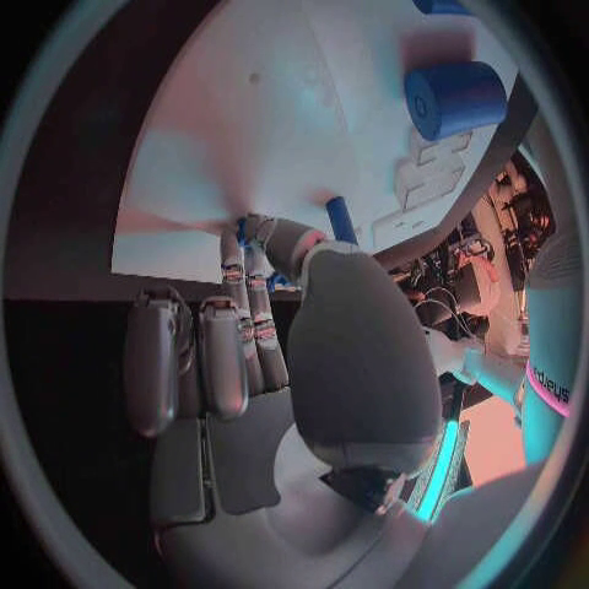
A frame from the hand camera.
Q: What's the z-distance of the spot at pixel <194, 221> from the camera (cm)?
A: 10.3 cm.
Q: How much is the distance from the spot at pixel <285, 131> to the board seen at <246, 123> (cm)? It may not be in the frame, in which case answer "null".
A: 2.1 cm.
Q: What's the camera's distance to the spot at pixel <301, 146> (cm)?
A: 7.9 cm.
